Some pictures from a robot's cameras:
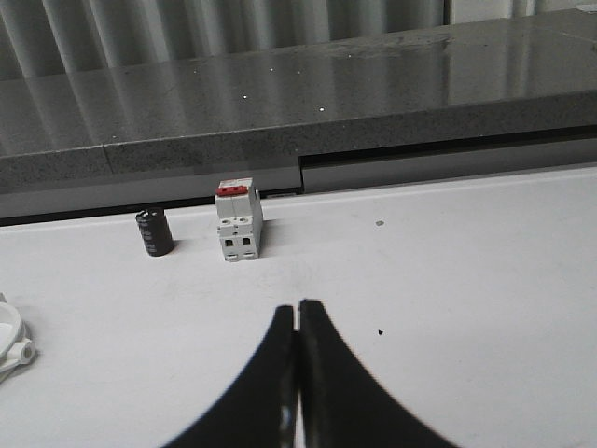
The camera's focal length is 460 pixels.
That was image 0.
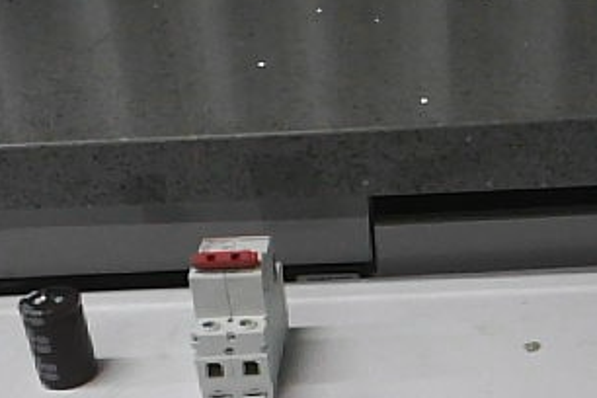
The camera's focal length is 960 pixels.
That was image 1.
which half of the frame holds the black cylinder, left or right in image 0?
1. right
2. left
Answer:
2.
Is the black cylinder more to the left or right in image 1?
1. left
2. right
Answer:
1.
